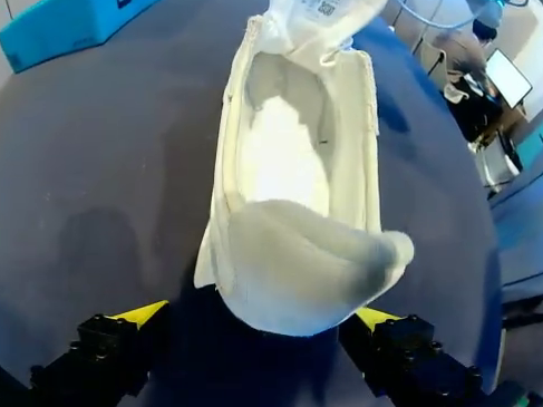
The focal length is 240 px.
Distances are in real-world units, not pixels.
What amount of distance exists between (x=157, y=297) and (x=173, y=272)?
0.068 ft

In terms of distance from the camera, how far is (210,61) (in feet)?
0.82

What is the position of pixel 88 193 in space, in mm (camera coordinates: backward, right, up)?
(-156, -154, 11)

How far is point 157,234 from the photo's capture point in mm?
154

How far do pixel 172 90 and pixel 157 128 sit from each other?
0.191 ft

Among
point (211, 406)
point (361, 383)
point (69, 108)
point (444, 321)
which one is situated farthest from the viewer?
point (69, 108)

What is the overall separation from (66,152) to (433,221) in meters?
0.38

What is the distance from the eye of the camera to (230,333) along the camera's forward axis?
13.6 cm

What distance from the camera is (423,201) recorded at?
213 millimetres

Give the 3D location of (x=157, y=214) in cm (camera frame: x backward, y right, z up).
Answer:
(-16.1, -8.4, -0.8)

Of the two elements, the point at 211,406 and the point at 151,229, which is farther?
the point at 151,229

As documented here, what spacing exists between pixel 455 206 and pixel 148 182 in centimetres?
32.6

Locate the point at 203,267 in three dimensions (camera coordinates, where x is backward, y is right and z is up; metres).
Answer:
(-0.146, -0.044, -0.042)

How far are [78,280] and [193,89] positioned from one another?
0.700 ft

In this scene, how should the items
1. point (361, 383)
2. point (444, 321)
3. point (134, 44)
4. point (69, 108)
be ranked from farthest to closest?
point (134, 44), point (69, 108), point (444, 321), point (361, 383)

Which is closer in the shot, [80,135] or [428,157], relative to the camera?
[80,135]

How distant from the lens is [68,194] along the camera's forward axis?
15.1 cm

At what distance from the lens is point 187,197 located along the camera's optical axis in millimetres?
171

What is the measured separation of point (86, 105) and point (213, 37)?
0.21 metres

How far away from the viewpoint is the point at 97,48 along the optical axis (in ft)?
0.83

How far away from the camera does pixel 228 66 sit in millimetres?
250

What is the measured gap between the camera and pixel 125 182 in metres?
0.17

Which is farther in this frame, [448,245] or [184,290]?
[448,245]
